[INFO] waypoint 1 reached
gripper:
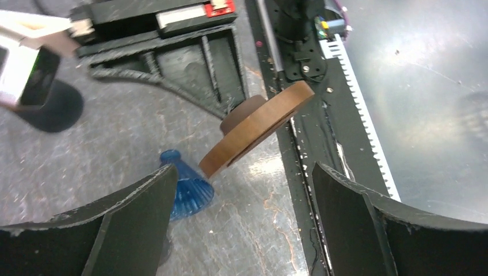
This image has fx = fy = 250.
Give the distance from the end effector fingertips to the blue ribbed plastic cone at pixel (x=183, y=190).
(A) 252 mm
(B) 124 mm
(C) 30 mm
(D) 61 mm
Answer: A
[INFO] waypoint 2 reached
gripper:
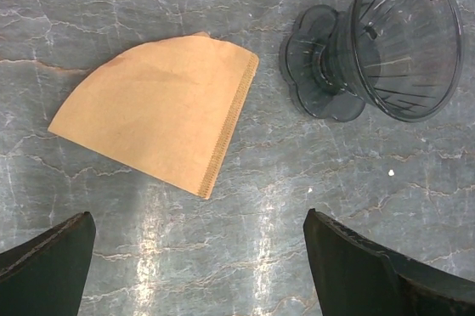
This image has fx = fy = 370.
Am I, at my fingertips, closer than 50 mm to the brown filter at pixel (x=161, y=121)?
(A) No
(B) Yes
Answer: A
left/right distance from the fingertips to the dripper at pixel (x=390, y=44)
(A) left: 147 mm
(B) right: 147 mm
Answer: B
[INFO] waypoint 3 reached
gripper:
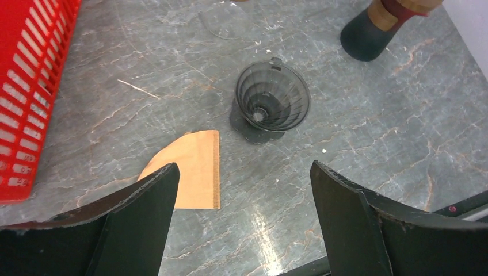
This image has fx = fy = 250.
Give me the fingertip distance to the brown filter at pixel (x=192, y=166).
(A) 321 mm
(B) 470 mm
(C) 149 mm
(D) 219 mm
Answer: D
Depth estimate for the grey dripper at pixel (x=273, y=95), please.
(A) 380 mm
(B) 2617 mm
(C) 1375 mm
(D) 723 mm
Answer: A
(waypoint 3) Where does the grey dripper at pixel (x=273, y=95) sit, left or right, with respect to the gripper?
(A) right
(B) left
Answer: A
